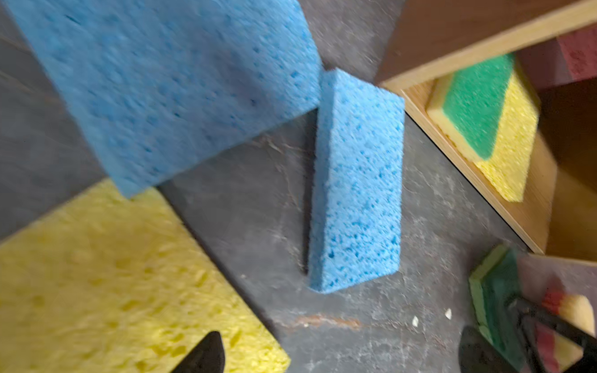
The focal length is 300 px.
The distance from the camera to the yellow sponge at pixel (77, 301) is 12.6 cm.
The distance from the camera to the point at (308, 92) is 17.5 cm.
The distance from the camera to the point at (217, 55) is 14.5 cm.
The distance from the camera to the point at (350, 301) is 20.9 cm.
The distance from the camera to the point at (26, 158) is 13.2 cm.
